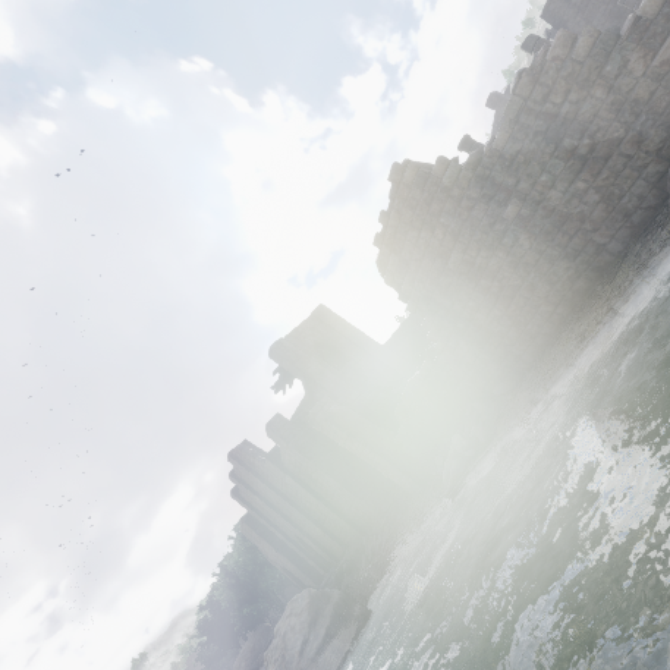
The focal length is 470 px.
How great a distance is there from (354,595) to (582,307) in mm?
23263

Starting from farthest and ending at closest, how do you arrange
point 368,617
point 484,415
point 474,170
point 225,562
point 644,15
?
point 225,562 → point 368,617 → point 484,415 → point 474,170 → point 644,15

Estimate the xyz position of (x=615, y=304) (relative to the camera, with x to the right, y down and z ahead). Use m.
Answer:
(6.97, -0.77, 11.19)

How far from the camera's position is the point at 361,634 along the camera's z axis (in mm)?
20909

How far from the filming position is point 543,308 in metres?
14.5

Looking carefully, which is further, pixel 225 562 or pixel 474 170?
pixel 225 562

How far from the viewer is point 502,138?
40.5 feet

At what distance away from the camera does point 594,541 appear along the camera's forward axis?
22.1 feet

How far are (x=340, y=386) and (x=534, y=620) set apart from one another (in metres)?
26.1

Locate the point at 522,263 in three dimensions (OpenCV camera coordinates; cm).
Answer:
(581, -222, 1401)

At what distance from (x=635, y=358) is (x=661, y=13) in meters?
7.07

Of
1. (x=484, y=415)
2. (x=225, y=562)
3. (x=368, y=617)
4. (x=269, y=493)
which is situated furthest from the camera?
(x=225, y=562)

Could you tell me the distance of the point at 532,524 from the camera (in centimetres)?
947

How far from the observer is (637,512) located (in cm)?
613

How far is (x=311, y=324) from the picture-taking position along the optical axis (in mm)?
36550

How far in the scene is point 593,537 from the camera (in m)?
6.88

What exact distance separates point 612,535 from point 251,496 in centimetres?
3995

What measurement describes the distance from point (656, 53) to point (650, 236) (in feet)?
13.0

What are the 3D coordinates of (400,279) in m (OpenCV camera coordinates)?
(2.53, -2.11, 17.38)

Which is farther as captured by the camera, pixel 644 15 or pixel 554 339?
pixel 554 339

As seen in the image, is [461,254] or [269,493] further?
[269,493]

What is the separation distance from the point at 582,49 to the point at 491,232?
518 centimetres
